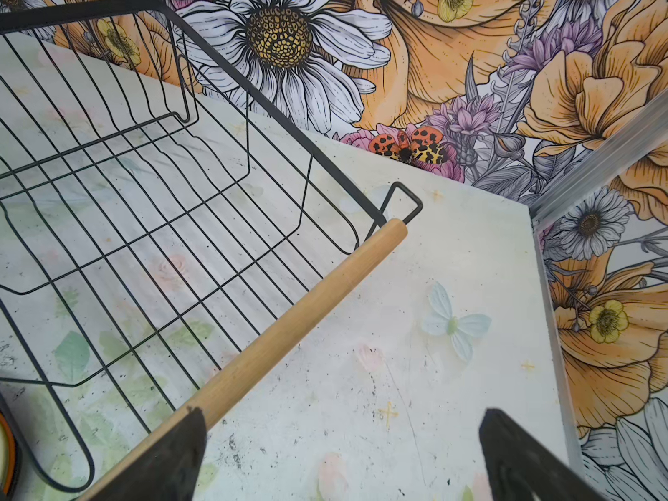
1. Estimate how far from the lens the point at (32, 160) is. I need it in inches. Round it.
About 16 in from the camera.
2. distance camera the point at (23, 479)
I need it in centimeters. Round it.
25 cm, roughly.
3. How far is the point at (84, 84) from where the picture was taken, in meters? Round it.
Depth: 0.50 m.
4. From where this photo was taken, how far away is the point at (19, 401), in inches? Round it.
Close to 11 in.
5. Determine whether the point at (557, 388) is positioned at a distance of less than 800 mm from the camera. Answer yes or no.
Yes.
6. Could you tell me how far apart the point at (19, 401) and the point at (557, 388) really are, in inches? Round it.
26 in or so.
